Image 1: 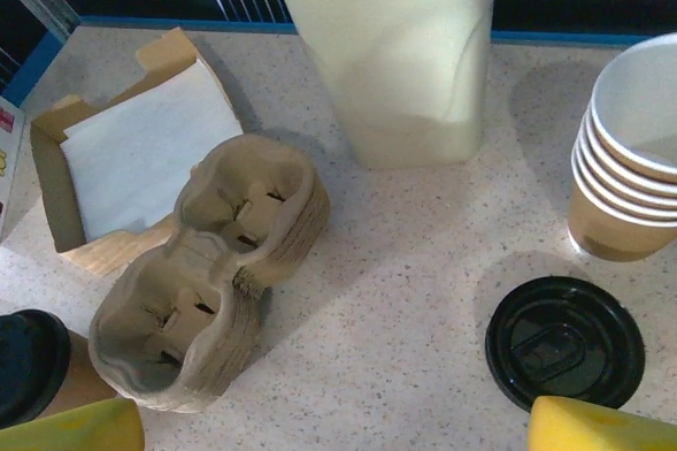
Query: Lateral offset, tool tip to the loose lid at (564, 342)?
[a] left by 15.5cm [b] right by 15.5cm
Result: b
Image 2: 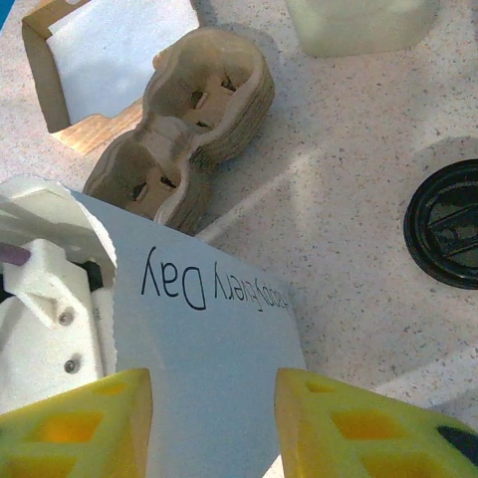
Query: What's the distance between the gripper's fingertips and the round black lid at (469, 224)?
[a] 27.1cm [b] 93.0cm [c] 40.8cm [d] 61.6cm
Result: a
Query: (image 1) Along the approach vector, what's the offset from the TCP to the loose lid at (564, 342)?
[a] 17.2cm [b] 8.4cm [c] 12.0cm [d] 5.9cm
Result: a
